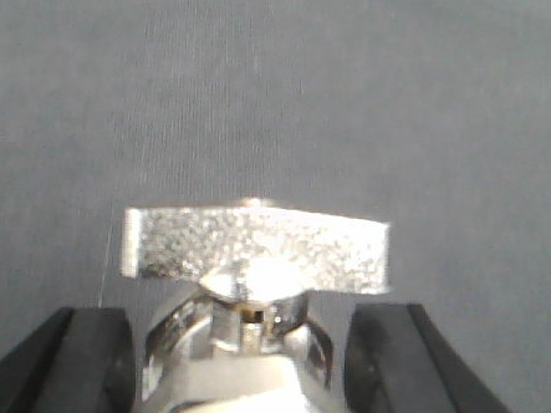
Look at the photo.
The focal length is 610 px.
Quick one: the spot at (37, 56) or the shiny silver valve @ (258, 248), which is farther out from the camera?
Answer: spot at (37, 56)
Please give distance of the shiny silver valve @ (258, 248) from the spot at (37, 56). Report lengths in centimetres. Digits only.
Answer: 40.1
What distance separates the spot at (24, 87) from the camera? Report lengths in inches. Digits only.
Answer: 17.1
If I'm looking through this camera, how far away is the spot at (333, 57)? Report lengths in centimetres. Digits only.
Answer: 49.0
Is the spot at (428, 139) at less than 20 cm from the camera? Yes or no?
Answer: no
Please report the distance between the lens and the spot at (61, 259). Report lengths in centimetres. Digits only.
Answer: 36.6
